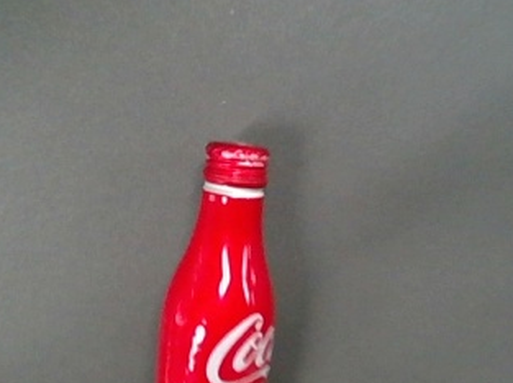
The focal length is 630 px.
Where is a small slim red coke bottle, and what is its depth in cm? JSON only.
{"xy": [215, 364], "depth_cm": 25.7}
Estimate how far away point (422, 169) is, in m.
0.30
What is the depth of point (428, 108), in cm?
29.4
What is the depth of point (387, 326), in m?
0.31
